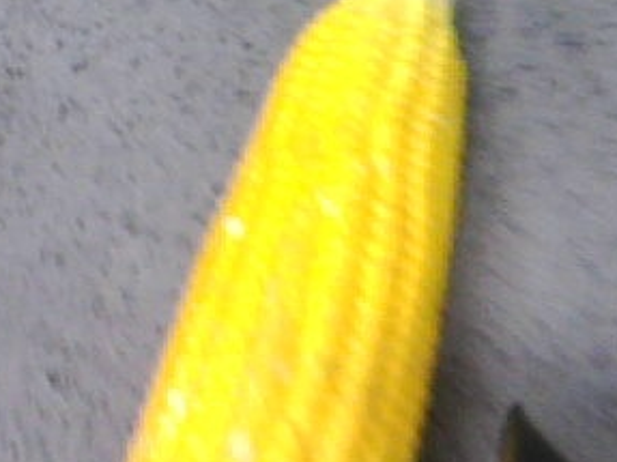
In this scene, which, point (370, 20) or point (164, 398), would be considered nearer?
point (164, 398)

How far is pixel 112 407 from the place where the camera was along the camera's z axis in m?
0.23

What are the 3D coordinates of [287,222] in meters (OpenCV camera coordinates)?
(-0.004, -0.002, 0.203)

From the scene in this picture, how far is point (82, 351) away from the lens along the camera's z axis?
0.24m

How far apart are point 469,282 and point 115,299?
0.08 meters

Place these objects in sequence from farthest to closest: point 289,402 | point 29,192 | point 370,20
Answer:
point 29,192 > point 370,20 > point 289,402

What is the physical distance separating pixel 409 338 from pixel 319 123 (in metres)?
0.05

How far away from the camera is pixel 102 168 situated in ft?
0.85

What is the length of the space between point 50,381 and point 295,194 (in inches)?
3.03

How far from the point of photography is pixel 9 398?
0.24 meters

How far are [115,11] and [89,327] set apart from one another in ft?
0.29

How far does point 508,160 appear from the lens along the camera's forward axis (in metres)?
0.26

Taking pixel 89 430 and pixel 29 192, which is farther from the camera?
pixel 29 192

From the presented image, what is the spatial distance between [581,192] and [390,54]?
0.06 meters

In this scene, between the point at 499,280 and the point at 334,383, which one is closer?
the point at 334,383

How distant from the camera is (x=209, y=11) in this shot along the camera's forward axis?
0.28 m

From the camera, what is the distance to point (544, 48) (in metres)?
0.27

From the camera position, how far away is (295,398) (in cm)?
18.8

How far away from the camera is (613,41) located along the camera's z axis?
0.878 ft

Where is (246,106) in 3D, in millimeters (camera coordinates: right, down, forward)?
(-16, -31, 265)

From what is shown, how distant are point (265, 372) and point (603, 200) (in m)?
0.10

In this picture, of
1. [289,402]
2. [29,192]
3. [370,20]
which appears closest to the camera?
[289,402]

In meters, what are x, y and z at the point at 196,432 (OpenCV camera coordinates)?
(-0.020, 0.036, 0.186)
